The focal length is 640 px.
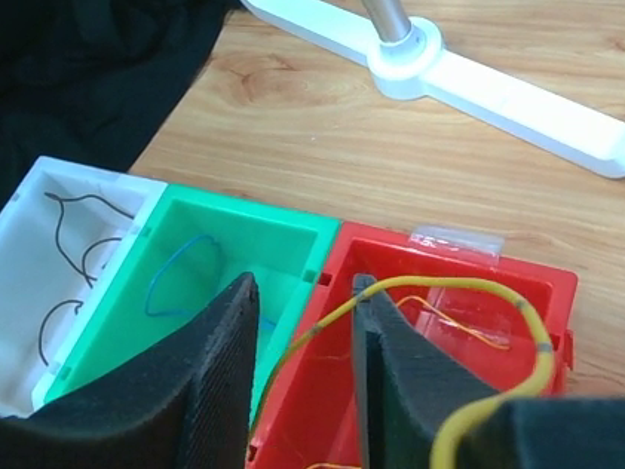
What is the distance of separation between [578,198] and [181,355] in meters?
0.343

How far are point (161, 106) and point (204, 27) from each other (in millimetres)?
88

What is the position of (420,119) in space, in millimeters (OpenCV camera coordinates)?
(78, -83, 454)

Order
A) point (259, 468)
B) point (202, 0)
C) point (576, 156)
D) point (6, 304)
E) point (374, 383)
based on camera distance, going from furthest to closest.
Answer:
point (202, 0), point (6, 304), point (576, 156), point (259, 468), point (374, 383)

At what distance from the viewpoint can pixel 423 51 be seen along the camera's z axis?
44.5cm

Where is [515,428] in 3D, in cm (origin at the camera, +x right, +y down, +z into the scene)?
(1.1, 1.0, 3.3)

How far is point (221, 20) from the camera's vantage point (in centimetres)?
58.4

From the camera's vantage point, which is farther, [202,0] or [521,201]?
[202,0]

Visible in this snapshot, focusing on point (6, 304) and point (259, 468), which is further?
point (6, 304)

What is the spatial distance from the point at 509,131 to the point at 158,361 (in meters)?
0.369

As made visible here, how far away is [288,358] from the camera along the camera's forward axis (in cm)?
30.8

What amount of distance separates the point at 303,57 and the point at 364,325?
448 millimetres

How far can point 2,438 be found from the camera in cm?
4.0

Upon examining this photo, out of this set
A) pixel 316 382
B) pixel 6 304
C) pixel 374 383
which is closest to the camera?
pixel 374 383

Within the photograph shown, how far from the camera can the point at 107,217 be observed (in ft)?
1.508

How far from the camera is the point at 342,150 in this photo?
1.522ft

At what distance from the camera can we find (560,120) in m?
0.389

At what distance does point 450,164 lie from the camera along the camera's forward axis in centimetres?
42.6

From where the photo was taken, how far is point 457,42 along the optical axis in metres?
0.478

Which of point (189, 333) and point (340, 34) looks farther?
point (340, 34)

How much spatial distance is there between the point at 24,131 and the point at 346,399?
35.9cm

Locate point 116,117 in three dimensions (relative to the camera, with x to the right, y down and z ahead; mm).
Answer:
(-168, -101, 549)

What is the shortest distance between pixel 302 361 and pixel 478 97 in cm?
22.4
